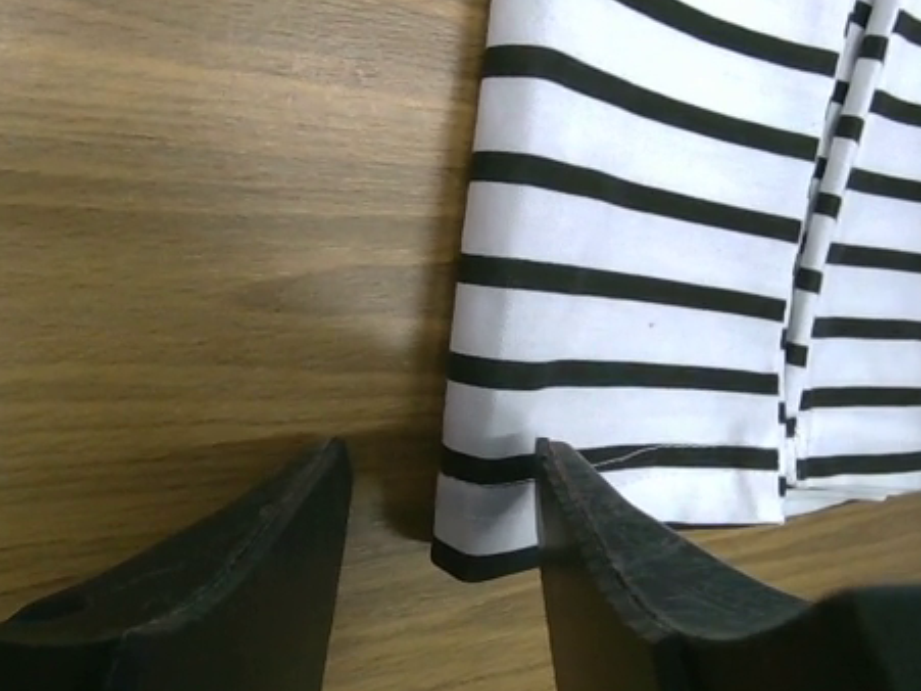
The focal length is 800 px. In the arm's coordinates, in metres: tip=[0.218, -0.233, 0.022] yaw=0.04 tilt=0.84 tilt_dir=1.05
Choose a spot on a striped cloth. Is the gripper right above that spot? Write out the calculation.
Striped cloth: at (781, 97)
Going straight down, the gripper lands at: (408, 438)
Error right in the picture ≈ 0.088 m
Error up in the picture ≈ 0.069 m
Picture right, in the arm's axes = (cos(yaw), sin(yaw)) = (cos(0.04), sin(0.04)) = (0.999, 0.040)
Picture up, in the arm's axes = (-sin(yaw), cos(yaw)) = (-0.040, 0.999)
Move = error right × picture right + error up × picture up = 0.088 × (0.999, 0.040) + 0.069 × (-0.040, 0.999) = (0.085, 0.072) m
New position = tip + move = (0.218, -0.233) + (0.085, 0.072) = (0.303, -0.161) m
Distance to move = √(0.085² + 0.072²) = 0.111 m
Lined up (within 0.02 m)? 0.111 ≥ 0.02, so no
